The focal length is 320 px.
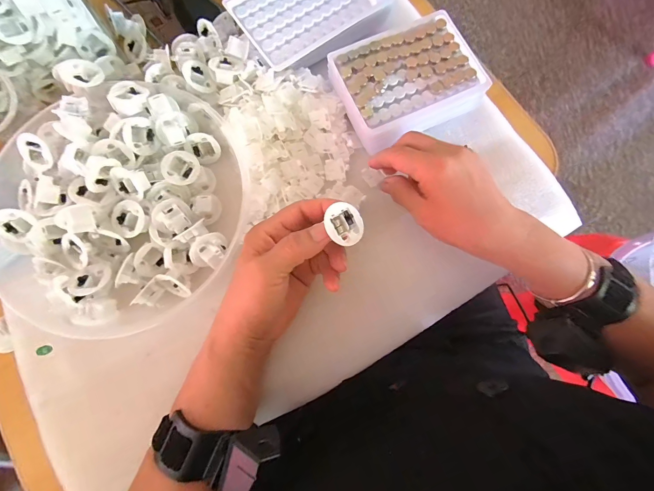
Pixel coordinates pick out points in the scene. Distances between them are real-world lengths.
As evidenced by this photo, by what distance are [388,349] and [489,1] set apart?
1529mm

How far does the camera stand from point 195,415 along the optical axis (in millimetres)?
236

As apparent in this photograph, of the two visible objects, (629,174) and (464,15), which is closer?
(629,174)

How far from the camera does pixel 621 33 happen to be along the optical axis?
1165 mm

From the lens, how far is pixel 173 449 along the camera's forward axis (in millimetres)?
229

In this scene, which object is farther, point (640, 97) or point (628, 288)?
point (640, 97)

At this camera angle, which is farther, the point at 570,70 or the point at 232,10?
the point at 570,70

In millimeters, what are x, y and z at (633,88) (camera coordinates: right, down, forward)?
(1120, -573, 1107)

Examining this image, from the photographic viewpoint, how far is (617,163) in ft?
3.471

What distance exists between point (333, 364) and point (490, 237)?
178 millimetres

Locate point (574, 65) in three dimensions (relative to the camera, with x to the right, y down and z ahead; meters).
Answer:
(0.935, -0.677, 1.153)

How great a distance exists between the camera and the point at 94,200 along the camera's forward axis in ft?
0.963

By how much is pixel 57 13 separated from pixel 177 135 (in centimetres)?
14.2

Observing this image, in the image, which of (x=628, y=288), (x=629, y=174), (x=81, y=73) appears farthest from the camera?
(x=629, y=174)

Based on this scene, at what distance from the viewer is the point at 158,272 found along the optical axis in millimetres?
306

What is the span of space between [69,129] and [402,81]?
0.981 ft

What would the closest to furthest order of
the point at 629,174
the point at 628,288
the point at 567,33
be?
1. the point at 628,288
2. the point at 629,174
3. the point at 567,33

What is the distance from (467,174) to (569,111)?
124.2cm

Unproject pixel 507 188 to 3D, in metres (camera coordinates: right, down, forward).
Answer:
(0.182, -0.057, 0.312)

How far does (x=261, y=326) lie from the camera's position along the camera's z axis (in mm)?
240

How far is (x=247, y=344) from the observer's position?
245mm

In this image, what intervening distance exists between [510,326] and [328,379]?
0.239 metres

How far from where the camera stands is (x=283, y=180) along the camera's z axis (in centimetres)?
31.5
